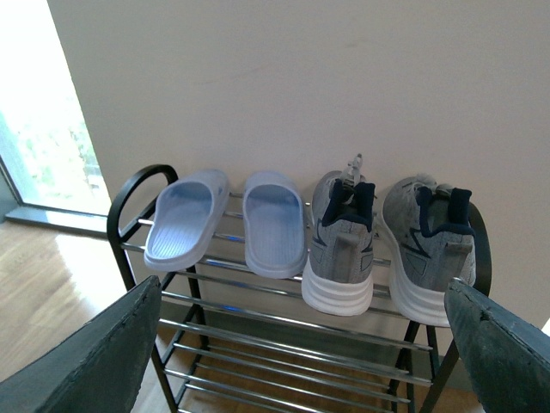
the grey sneaker at (426, 231) left/right of gripper: right
fingertip plane to the grey sneaker at (426, 231): 0.215 m
